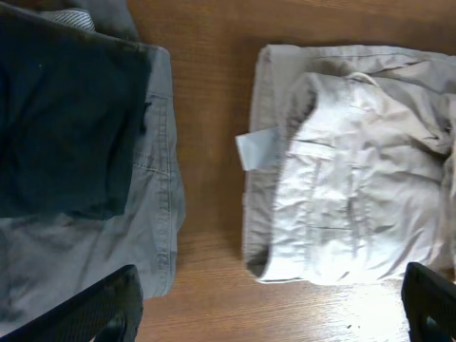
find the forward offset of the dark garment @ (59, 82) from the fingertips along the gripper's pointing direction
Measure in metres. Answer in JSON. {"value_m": 0.141}
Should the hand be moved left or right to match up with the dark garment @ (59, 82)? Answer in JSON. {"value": "left"}
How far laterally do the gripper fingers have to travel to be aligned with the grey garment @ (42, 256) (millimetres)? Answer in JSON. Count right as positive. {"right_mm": -173}
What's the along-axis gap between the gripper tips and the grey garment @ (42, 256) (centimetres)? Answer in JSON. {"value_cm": 10.6}
